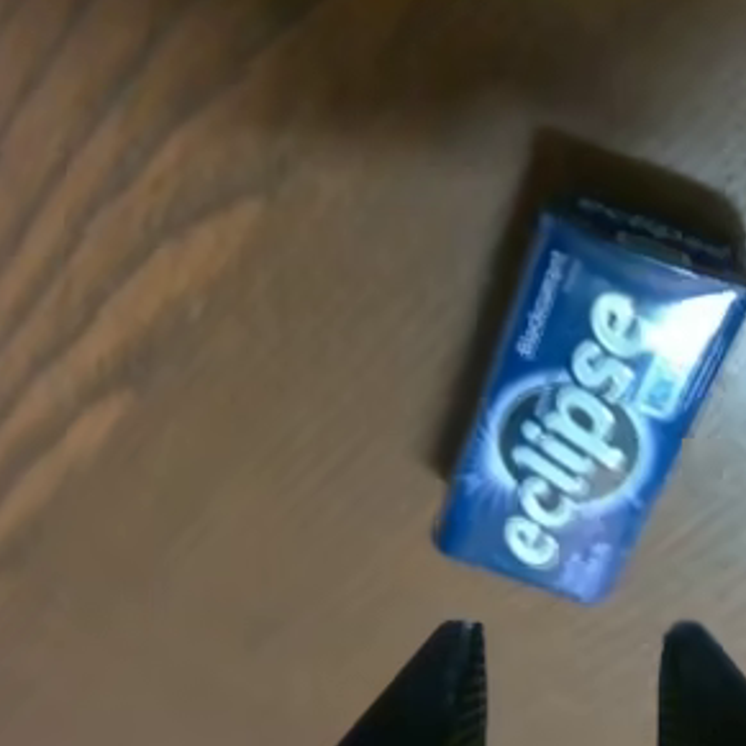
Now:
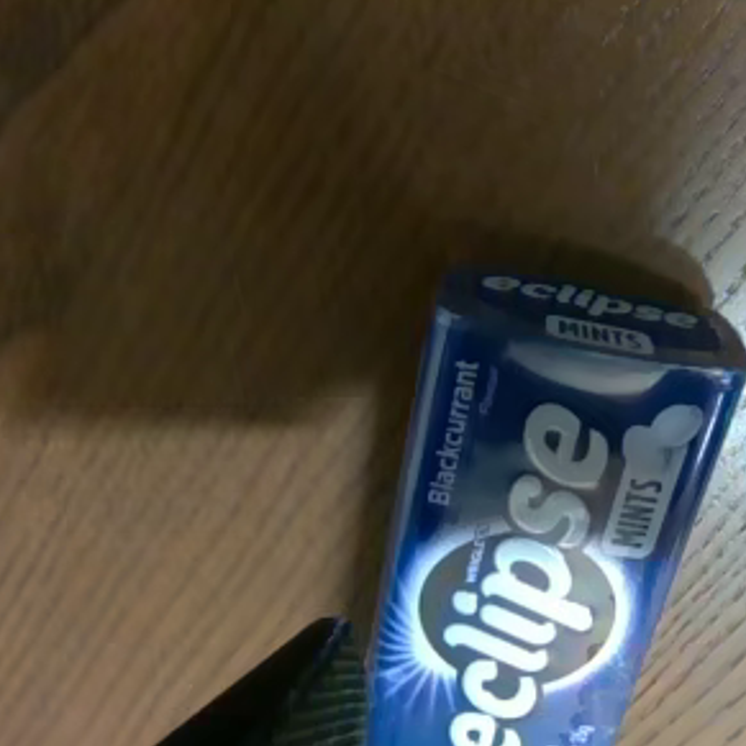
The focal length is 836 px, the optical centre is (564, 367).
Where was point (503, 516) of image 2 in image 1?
[567, 369]
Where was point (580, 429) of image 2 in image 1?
[632, 315]
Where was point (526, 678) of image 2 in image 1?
[565, 497]
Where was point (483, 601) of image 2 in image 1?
[543, 431]
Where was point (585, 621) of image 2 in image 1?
[614, 460]
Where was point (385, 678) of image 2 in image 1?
[467, 481]
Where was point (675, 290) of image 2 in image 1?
[720, 228]
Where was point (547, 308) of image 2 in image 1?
[620, 226]
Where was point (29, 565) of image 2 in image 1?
[220, 369]
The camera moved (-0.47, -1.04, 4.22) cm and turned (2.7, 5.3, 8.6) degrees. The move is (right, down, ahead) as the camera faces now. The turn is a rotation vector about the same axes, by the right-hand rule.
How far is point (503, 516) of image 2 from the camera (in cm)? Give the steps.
In image 1: (567, 369)
Lens distortion: small
Without the rotation = (567, 369) rotated by (-2.7, -5.3, -8.6) degrees = (493, 414)
Shift in y = 414 - 516 = -102 px
Pixels from centre = 414 - 367 = 47 px
Depth = (focal length · move down - pixels from centre · move ahead) / shift = (836 · (-1.04) - 47 · 4.22) / (-102) = (-869.44 - 198.34) / (-102) = -1067.78 / (-102) = 10.5 cm
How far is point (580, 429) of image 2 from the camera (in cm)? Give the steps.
In image 1: (632, 315)
Lens distortion: small
Without the rotation = (632, 315) rotated by (-2.7, -5.3, -8.6) degrees = (549, 351)
Shift in y = 351 - 429 = -78 px
Pixels from centre = 351 - 367 = -16 px
Depth = (focal length · move down - pixels from centre · move ahead) / shift = (836 · (-1.04) - (-16) · 4.22) / (-78) = (-869.44 - (-67.52)) / (-78) = -801.92 / (-78) = 10.3 cm
